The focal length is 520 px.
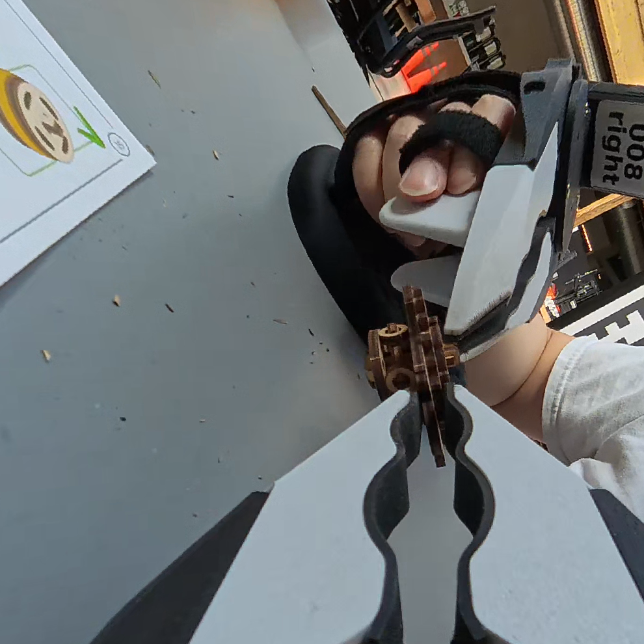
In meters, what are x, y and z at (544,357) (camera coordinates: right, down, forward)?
(0.183, 0.029, 0.408)

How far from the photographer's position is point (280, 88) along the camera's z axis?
13.56 inches

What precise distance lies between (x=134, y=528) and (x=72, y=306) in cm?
5.1

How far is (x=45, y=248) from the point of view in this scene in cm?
13.6

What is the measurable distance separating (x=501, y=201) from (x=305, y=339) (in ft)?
0.303

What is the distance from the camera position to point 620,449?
1.050 ft

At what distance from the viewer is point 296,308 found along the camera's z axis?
0.750ft

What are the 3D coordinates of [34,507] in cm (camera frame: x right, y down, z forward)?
(-4.9, 3.4, 10.1)

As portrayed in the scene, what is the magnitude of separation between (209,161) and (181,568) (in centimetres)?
17.3

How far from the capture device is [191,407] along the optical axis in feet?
0.481

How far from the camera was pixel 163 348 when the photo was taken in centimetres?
15.1

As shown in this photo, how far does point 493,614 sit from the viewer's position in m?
0.062

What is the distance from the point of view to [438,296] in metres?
0.212

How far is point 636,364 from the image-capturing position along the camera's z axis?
1.202ft

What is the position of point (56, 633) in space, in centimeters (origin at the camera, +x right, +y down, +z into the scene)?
(-4.4, 5.3, 9.1)
